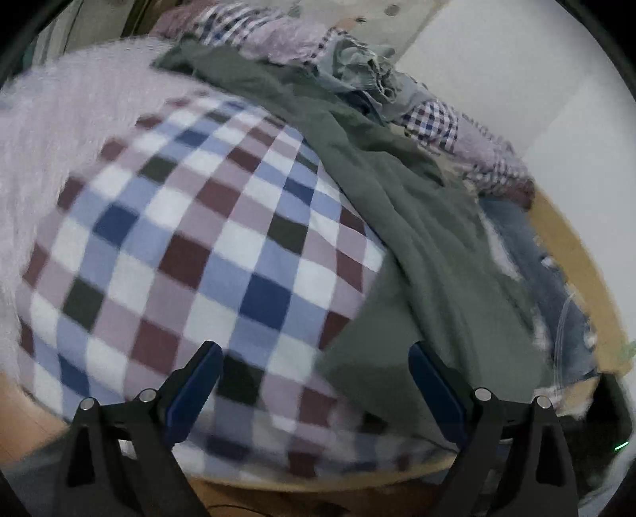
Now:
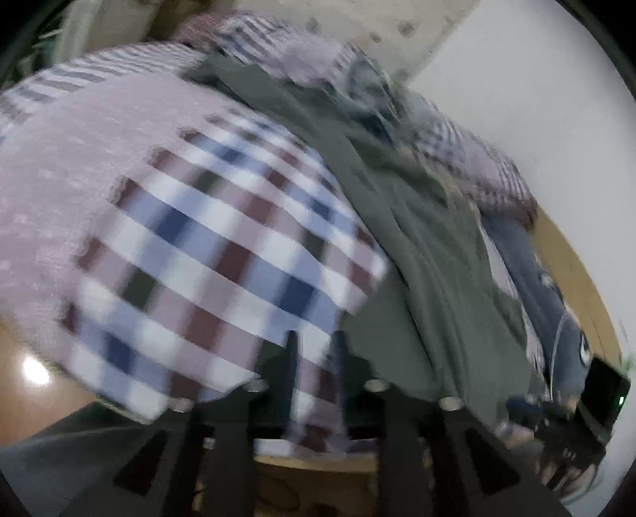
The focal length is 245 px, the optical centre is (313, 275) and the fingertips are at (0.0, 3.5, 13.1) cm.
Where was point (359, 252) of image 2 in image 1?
[348, 239]
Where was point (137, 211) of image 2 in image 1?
[82, 211]
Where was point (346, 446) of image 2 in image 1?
[341, 469]
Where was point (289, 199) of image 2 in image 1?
[262, 184]
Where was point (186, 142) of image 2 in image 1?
[146, 128]
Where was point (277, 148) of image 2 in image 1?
[250, 129]
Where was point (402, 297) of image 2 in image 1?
[401, 289]
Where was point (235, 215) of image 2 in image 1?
[194, 208]
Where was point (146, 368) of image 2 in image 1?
[101, 394]
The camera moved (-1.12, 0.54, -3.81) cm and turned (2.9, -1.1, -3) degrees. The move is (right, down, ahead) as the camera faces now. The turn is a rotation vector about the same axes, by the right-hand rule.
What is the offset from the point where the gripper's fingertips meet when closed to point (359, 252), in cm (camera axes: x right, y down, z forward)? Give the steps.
Match in image 1: (348, 239)
Lens distortion: small
With the camera's turn undone = (348, 239) rotated by (-2.9, 1.1, 3) degrees = (354, 253)
Parallax in x = 354 - 359 = -5 px, too small to triangulate
Estimated depth ≈ 23.4 cm
Right of the camera = (x - centre x) * depth / focal length = (359 - 313) * 23.4 / 245 = 4.4 cm
Down from the camera = (y - centre y) * depth / focal length = (252 - 275) * 23.4 / 245 = -2.2 cm
From the fingertips = (right, down, depth) - fingertips = (4.4, -2.2, 23.4) - (0.0, 3.5, 13.1) = (4.4, -5.7, 10.3) cm
Between the fingers? no
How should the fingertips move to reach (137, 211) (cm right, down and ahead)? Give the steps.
Match in image 1: (82, 211)
Lens distortion: too large to triangulate
Estimated depth ≈ 14.0 cm
Right of the camera ≈ -12.8 cm
Down from the camera ≈ -4.7 cm
From the fingertips = (right, down, depth) - fingertips = (-12.8, -4.7, 14.0) - (0.0, 3.5, 13.1) = (-12.8, -8.2, 0.9) cm
Between the fingers? no
